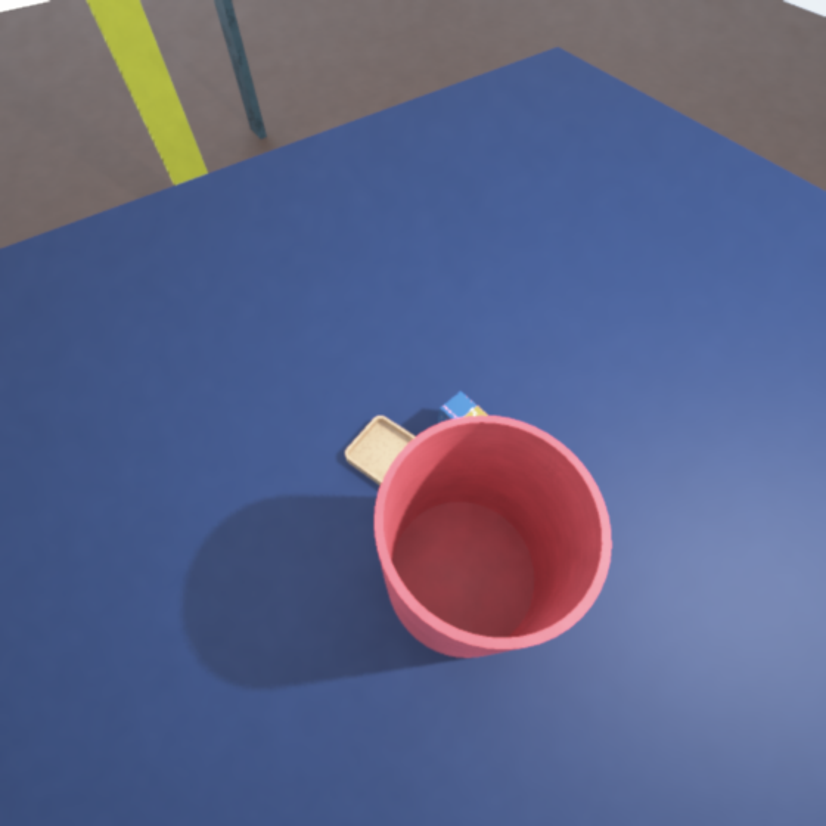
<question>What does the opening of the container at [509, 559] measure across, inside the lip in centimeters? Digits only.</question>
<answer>11.6</answer>
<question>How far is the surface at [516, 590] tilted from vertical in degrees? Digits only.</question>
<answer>90</answer>
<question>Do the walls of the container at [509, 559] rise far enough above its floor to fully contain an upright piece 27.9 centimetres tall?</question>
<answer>nope</answer>
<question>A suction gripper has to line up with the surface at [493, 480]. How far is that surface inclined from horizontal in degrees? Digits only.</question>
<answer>90</answer>
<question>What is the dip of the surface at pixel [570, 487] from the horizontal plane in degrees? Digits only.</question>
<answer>90</answer>
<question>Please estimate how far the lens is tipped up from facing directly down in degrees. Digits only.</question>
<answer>30</answer>
